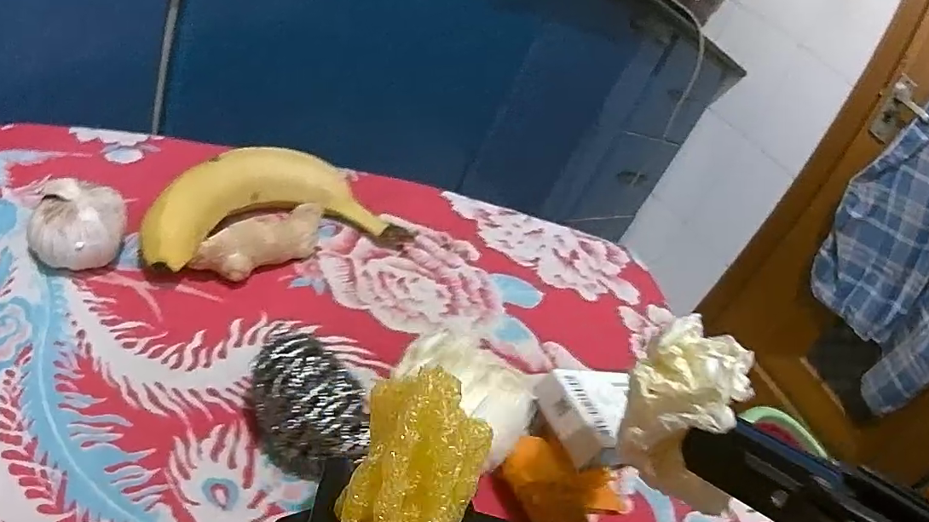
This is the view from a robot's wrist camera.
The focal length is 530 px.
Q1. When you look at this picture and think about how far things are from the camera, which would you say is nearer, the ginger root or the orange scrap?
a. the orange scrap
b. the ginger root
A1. a

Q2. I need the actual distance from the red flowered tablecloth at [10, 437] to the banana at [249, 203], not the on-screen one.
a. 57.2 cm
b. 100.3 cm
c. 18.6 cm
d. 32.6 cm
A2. c

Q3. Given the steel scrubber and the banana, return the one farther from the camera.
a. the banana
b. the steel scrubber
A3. a

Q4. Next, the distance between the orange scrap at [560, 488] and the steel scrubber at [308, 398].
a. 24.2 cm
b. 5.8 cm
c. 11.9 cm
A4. c

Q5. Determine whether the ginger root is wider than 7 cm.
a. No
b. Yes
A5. a

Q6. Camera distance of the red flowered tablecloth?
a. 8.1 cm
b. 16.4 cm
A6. b

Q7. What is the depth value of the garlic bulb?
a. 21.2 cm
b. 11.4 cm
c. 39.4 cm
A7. a

